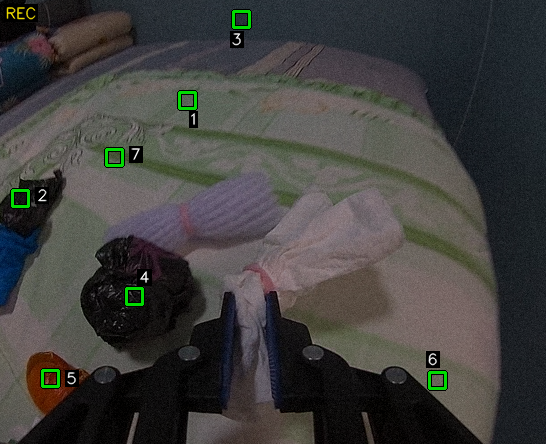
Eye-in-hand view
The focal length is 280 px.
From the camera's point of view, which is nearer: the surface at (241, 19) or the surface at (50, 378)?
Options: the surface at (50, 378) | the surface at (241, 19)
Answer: the surface at (50, 378)
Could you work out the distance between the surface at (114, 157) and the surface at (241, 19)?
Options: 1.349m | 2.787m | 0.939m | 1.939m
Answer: 1.349m
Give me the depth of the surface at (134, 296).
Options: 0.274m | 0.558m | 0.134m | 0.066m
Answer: 0.134m
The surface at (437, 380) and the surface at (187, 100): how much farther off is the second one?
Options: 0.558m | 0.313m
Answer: 0.313m
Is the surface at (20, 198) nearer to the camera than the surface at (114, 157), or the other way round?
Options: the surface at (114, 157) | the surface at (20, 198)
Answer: the surface at (20, 198)
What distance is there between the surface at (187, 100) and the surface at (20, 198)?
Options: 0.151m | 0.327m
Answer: 0.327m
